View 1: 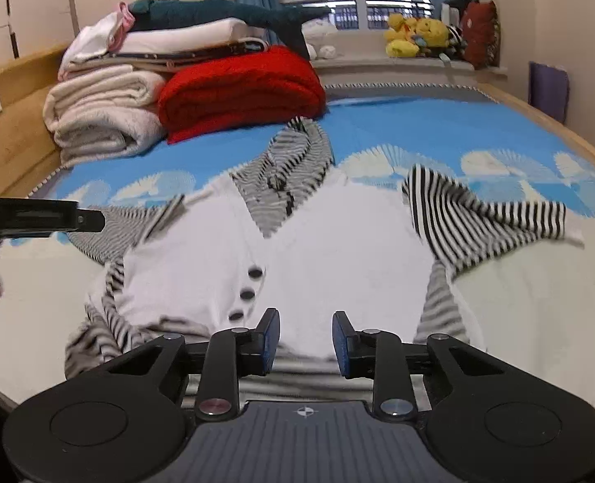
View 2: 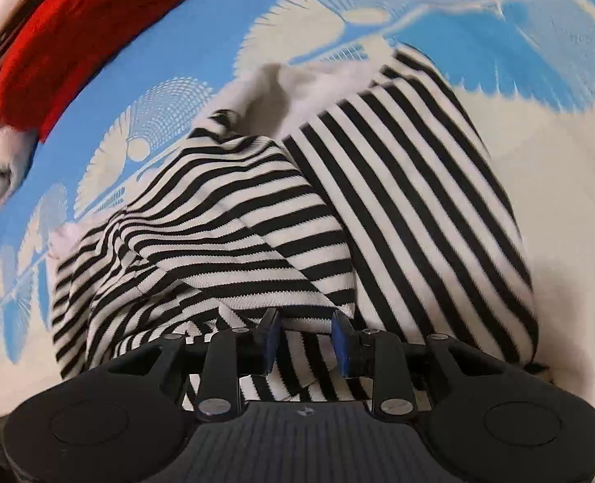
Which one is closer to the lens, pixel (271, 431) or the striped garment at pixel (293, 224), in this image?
pixel (271, 431)
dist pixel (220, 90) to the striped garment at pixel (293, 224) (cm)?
22.2cm
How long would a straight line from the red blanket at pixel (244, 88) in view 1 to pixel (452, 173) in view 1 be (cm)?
69.2cm
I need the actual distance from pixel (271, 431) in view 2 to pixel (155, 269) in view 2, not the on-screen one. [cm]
16.9cm
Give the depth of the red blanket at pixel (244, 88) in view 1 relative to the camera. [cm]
91.0cm
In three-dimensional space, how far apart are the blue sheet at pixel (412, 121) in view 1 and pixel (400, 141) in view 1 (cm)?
19.1cm
